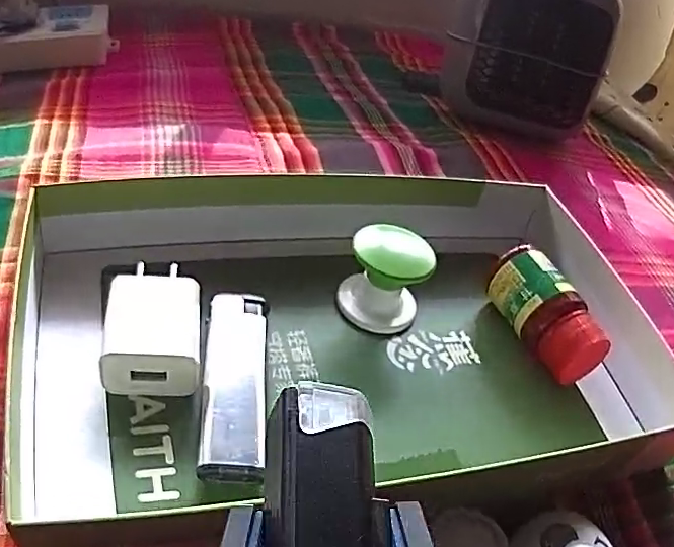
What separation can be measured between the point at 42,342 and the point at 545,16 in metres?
0.367

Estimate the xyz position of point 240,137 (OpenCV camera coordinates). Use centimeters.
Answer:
(-5.5, -7.9, 35.2)

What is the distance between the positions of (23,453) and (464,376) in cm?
16.4

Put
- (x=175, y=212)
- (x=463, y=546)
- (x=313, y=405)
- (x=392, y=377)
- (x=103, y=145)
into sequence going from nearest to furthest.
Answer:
(x=313, y=405)
(x=463, y=546)
(x=392, y=377)
(x=175, y=212)
(x=103, y=145)

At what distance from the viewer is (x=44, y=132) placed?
32.1 centimetres

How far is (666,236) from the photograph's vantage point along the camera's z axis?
39.0 centimetres

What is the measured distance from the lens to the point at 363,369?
0.233m

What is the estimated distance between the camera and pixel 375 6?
0.558 m

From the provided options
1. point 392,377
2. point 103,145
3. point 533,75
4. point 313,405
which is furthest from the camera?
point 533,75

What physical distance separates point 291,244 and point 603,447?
6.23 inches

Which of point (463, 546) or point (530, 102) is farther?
point (530, 102)

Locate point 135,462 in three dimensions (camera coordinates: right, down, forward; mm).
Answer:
(-63, 58, 182)

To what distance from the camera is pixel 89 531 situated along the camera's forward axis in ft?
0.436

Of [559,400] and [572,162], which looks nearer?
[559,400]

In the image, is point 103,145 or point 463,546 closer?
point 463,546

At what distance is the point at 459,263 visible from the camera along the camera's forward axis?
29.7 cm

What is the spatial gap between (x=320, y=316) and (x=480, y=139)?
0.748 ft

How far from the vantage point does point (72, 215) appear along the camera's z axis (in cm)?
23.9

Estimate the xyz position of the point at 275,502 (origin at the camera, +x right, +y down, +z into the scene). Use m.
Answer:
(-0.011, 0.041, 0.106)

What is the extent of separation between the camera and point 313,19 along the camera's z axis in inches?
21.73

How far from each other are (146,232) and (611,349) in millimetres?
210

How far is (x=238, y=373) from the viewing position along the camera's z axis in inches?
8.11

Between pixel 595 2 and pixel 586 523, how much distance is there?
0.352 m
